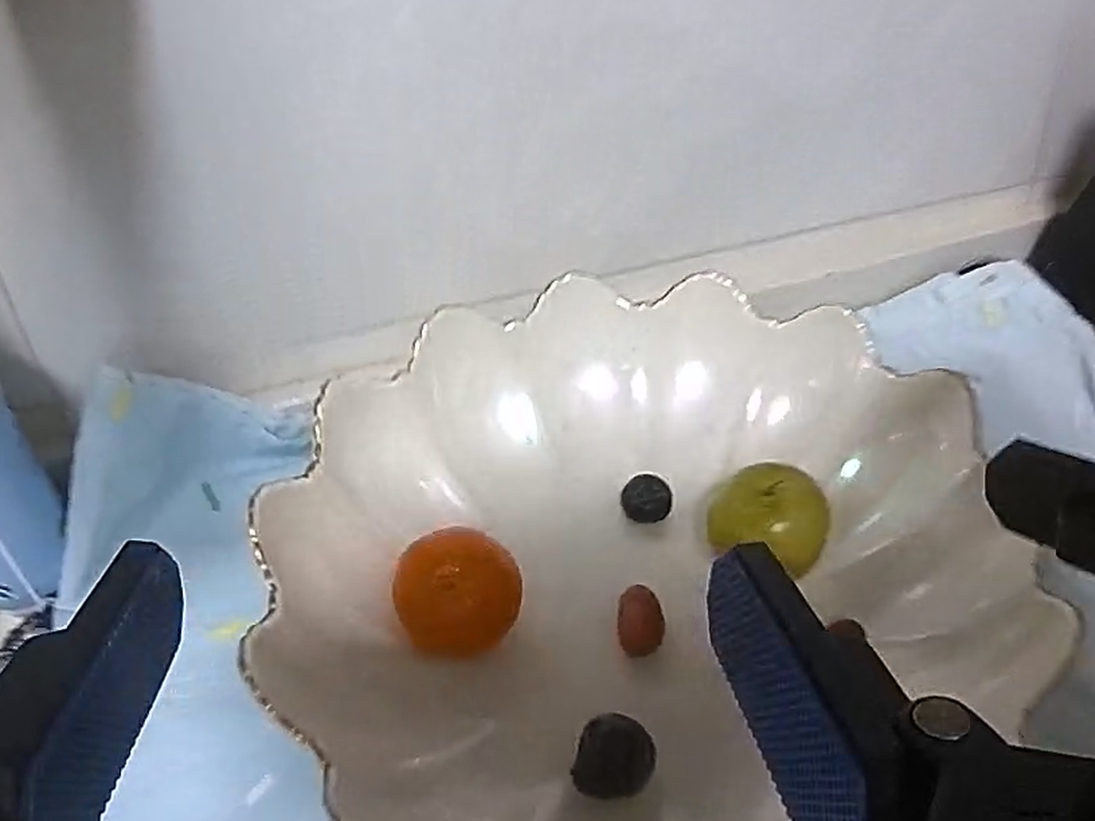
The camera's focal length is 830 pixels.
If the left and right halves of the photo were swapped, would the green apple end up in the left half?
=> yes
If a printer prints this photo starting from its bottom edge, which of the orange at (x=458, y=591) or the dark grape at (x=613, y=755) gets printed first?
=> the dark grape
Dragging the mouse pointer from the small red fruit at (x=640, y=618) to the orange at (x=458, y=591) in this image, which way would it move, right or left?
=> left
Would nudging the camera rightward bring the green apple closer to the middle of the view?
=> yes
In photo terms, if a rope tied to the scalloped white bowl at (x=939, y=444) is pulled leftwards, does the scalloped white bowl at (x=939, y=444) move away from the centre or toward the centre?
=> toward the centre
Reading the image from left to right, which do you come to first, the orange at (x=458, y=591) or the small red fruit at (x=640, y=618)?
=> the orange
